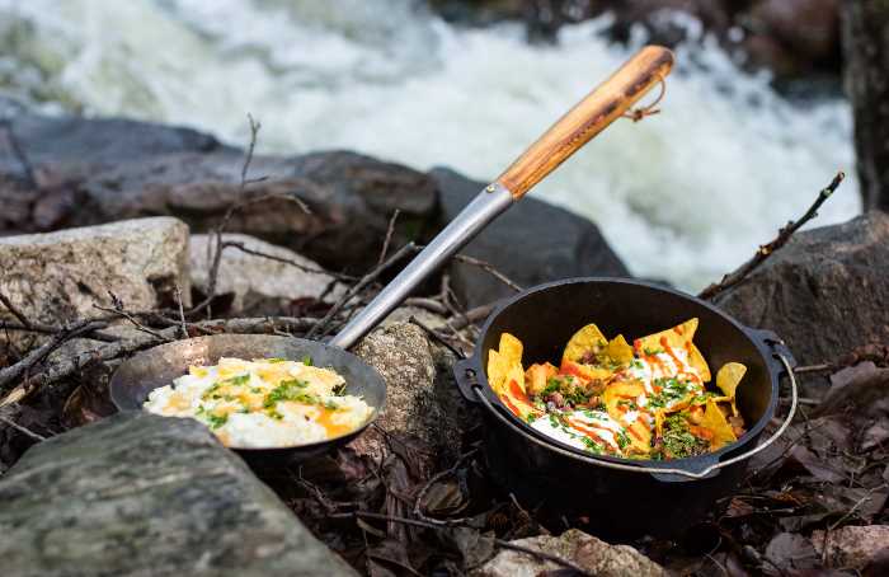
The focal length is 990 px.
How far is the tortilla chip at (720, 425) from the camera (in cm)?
251.4
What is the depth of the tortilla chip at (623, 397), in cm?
261.3
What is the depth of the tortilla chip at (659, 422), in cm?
254.2
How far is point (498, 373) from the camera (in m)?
2.555
